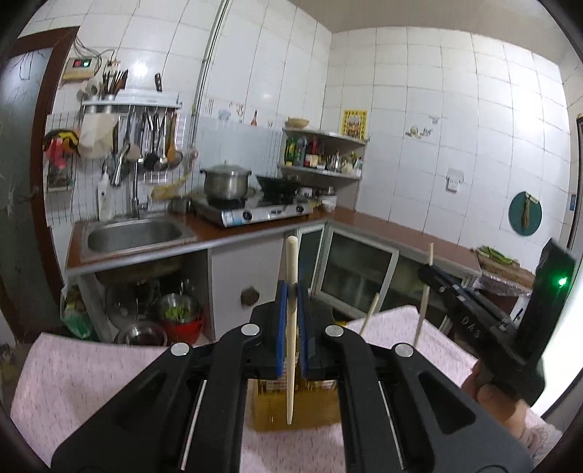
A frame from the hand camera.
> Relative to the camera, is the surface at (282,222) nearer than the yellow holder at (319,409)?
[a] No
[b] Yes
a
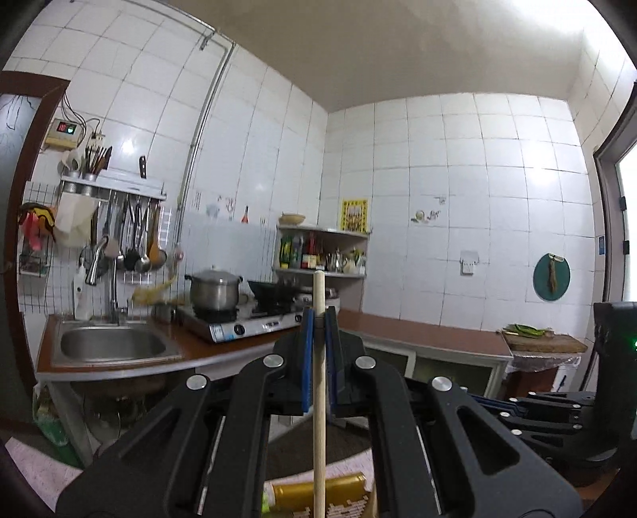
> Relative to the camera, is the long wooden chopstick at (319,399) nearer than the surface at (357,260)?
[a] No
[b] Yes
b
